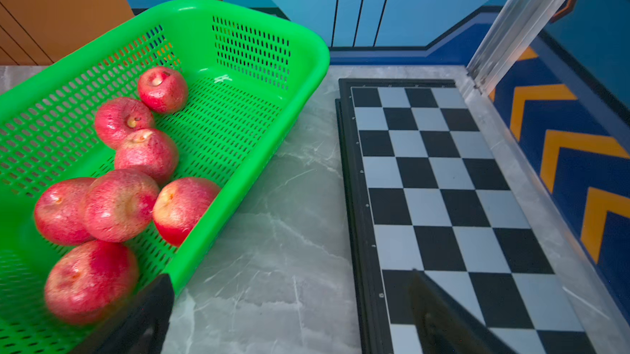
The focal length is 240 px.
Input: Please give the three-axis offset from the jaws to the green basket at 252,61.
[a] 0.061 meters to the right; 0.037 meters down; 0.313 meters forward [b] 0.061 meters to the left; 0.037 meters up; 0.313 meters forward [c] 0.061 meters to the right; 0.037 meters up; 0.313 meters forward [d] 0.061 meters to the left; 0.037 meters down; 0.313 meters forward
Output: [b] 0.061 meters to the left; 0.037 meters up; 0.313 meters forward
Input: Work out how far left or right the bare red apple at 92,278 is from the claw.
[a] 0.156 meters to the left [b] 0.156 meters to the right
Output: [a] 0.156 meters to the left
Input: The red speckled apple at 59,222 sideways from the fingers: how far?
[a] 0.208 meters to the left [b] 0.208 meters to the right
Output: [a] 0.208 meters to the left
